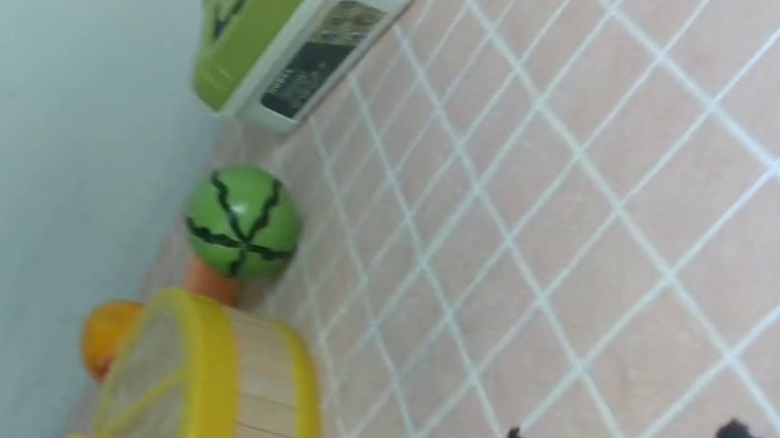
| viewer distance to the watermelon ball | 57.0 centimeters |
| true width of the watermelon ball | 7.4 centimeters |
